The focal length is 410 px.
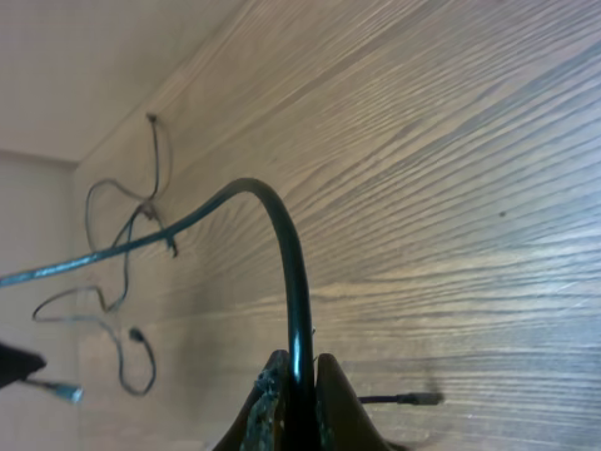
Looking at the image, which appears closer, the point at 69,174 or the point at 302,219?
the point at 302,219

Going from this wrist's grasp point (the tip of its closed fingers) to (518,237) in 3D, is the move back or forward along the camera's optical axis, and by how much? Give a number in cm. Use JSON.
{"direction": "forward", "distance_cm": 18.5}

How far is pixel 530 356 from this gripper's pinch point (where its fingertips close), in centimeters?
24.1

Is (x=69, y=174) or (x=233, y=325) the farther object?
(x=69, y=174)

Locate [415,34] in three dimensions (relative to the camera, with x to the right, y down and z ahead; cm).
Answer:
(9.8, -16.4, 34.4)

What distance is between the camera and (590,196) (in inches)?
9.88

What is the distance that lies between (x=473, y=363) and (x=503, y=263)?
78 millimetres

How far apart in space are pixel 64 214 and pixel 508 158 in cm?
92.2

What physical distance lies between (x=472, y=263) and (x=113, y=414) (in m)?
0.702

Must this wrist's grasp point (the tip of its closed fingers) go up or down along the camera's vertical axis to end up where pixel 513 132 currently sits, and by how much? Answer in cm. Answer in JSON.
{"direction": "up", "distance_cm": 10.1}

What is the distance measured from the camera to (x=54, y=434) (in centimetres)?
80.8

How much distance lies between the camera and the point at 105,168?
804 mm

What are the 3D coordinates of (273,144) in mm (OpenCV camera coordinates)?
(-30, -92, 464)

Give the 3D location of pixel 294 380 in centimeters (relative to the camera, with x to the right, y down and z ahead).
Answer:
(-0.1, 2.9, 7.7)

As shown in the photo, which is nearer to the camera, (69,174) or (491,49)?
(491,49)

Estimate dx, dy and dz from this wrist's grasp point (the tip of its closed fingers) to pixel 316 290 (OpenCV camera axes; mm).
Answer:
(13, 30, 315)

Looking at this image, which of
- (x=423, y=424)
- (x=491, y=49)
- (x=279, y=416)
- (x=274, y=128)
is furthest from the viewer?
(x=274, y=128)

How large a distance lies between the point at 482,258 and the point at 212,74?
0.432 meters

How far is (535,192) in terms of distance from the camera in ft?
0.896

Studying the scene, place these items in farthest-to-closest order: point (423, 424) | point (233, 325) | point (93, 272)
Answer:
point (93, 272), point (233, 325), point (423, 424)

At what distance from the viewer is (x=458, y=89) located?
314mm

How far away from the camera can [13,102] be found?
66.8 centimetres

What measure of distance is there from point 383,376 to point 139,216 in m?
0.508

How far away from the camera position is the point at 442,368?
1.033 ft

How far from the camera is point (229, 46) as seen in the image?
1.744 ft

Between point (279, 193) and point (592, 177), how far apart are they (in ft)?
0.954

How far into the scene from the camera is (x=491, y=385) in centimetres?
28.9
